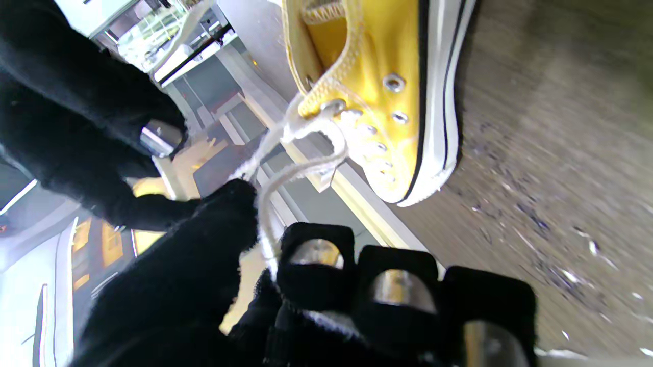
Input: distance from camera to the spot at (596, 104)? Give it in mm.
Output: 89
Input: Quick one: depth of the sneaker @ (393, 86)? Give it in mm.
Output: 112
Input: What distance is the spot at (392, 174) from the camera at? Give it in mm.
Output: 173
